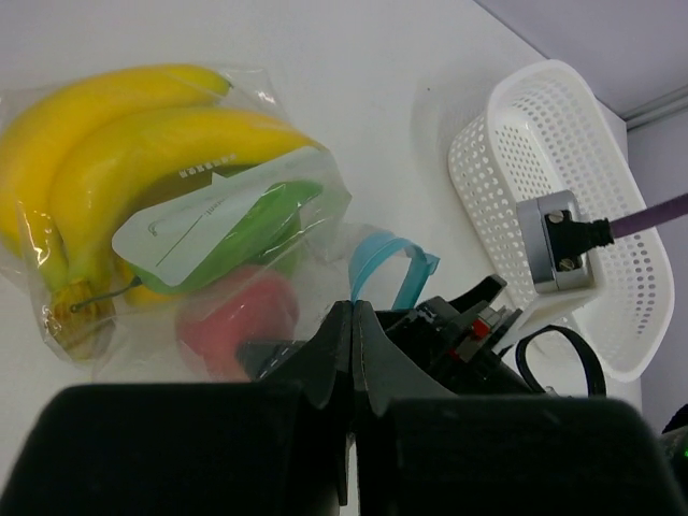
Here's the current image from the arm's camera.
Query: point (593, 31) or point (153, 223) nearer to camera
Result: Point (153, 223), I think.
Query: farther from camera: point (337, 328) than point (147, 377)?
Result: no
Query: Point (212, 90) or point (472, 41), farther from camera?
Result: It would be point (472, 41).
Query: How far from the camera would you say point (109, 230) is, in centimeters?
Result: Roughly 22.8 centimetres from the viewpoint.
Query: How long would a straight line from point (212, 90) to point (109, 230) be, in centimeters?
Result: My estimate is 12.2 centimetres.
Query: Distance of point (593, 31) relative to point (153, 223), in centimeters?
Result: Approximately 68.5 centimetres.
